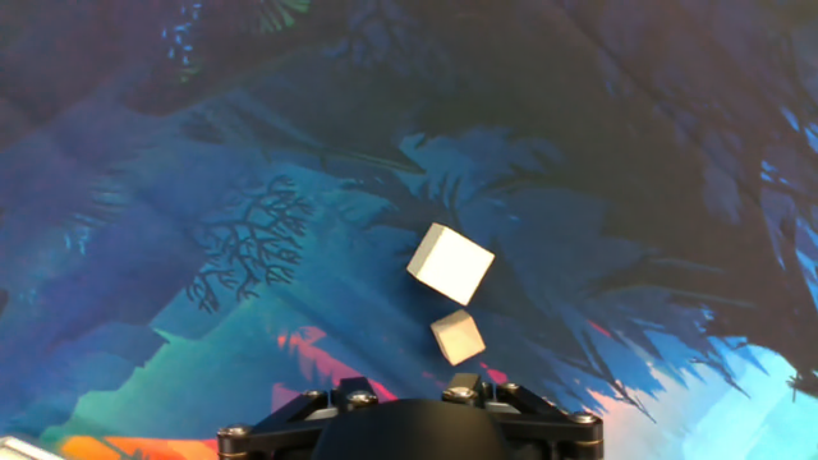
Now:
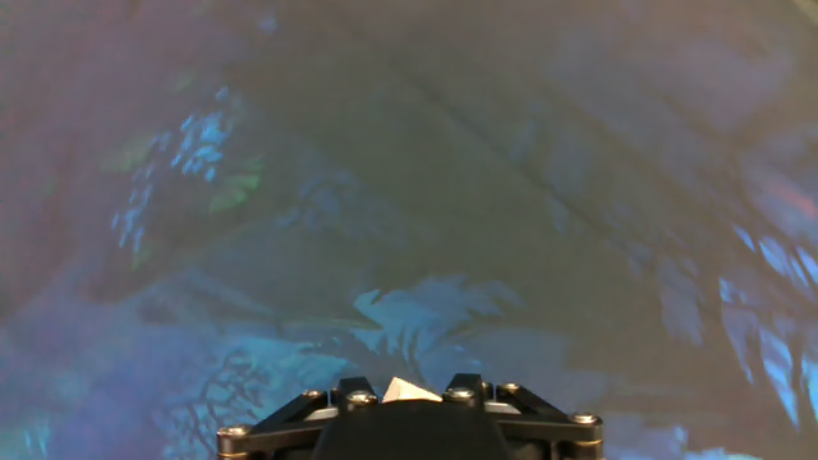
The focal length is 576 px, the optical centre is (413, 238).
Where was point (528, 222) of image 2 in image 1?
[578, 80]
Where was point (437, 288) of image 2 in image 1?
[482, 138]
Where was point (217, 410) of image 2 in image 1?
[259, 233]
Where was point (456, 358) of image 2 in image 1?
[496, 213]
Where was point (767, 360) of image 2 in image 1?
[799, 250]
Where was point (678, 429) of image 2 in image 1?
[705, 310]
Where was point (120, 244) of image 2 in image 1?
[168, 57]
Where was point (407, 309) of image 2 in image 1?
[449, 157]
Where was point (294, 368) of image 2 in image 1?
[335, 203]
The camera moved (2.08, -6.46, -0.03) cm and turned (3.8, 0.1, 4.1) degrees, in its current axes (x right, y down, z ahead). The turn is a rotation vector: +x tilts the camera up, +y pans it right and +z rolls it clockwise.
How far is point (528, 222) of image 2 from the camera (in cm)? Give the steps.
Same point in image 1: (578, 80)
Lens distortion: small
Corrected for the turn = (578, 80) rotated by (-3.8, -0.1, -4.1) degrees = (564, 109)
Parallax in y = 109 − 222 = -113 px
Pixels from centre = 109 − 238 = -129 px
Depth = (focal length × move down − pixels from centre × move ahead) / parallax = (576 × (-6.46) − (-129) × (-0.03)) / (-113) = (-3720.96 − 3.87) / (-113) = -3724.83 / (-113) = 33.0 cm
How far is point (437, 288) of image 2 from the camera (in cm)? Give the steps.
Same point in image 1: (482, 138)
Lens distortion: small
Corrected for the turn = (482, 138) rotated by (-3.8, -0.1, -4.1) degrees = (474, 172)
Parallax in y = 172 − 288 = -116 px
Pixels from centre = 172 − 238 = -66 px
Depth = (focal length × move down − pixels from centre × move ahead) / parallax = (576 × (-6.46) − (-66) × (-0.03)) / (-116) = (-3720.96 − 1.98) / (-116) = -3722.94 / (-116) = 32.1 cm
